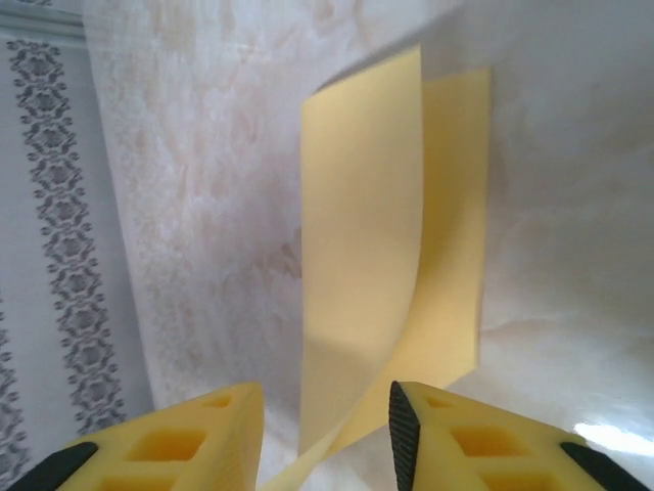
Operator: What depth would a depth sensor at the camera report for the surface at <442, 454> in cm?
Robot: 6.1 centimetres
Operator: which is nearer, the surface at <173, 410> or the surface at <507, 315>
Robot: the surface at <173, 410>
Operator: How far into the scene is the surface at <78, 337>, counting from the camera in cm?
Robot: 62.8 centimetres
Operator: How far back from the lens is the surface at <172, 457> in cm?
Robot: 7.3 centimetres
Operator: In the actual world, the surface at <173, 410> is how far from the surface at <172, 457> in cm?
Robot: 0.8 centimetres
